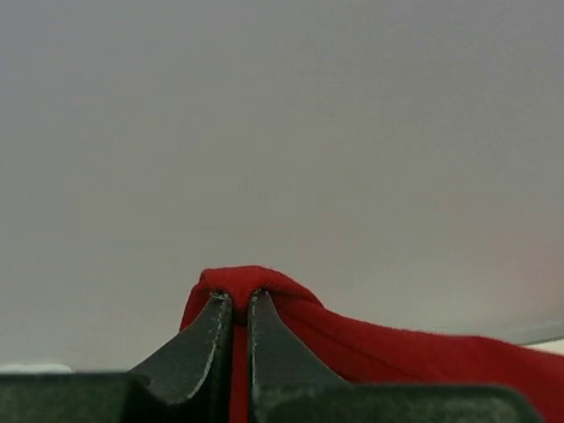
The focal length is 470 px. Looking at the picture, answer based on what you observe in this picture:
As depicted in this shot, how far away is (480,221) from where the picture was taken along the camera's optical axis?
543 mm

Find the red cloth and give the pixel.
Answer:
(285, 287)

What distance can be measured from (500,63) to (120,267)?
37.3 centimetres

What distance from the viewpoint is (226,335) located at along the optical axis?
104 millimetres

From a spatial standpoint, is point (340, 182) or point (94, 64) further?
point (340, 182)

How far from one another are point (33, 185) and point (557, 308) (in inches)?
31.83

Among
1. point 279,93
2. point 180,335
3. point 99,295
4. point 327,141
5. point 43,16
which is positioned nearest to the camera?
point 180,335

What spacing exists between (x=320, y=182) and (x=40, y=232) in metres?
0.24

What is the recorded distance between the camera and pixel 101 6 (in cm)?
27.7

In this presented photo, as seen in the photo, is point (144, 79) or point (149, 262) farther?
point (149, 262)

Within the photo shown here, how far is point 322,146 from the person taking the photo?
1.308 ft

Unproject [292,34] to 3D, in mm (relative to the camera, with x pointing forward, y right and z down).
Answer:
(325, 7, -121)

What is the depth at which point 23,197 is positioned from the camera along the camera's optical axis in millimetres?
347

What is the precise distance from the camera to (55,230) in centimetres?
37.6

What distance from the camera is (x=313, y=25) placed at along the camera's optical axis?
12.79 inches

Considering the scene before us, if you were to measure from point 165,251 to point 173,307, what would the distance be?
87mm

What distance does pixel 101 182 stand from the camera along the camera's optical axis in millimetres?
358

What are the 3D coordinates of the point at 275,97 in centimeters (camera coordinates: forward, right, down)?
(35.4, -0.5, -8.4)
